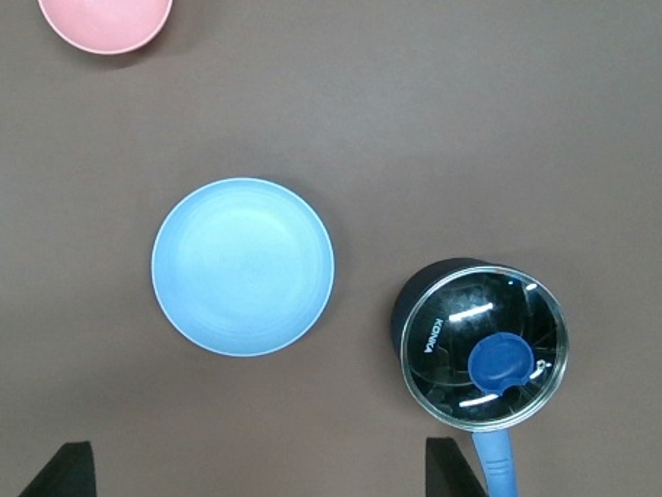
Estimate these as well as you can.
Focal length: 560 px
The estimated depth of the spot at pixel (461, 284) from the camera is 56.5cm.
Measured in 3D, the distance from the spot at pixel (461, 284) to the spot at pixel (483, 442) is 19.6cm.
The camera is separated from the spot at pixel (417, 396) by 58.1cm.
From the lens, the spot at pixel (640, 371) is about 68.1cm away.
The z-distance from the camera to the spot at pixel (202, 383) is 64.9cm.
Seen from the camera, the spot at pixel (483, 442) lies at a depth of 63.1cm.
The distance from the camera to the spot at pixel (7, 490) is 65.1cm.
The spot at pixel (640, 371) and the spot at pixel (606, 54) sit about 36.8cm from each other.
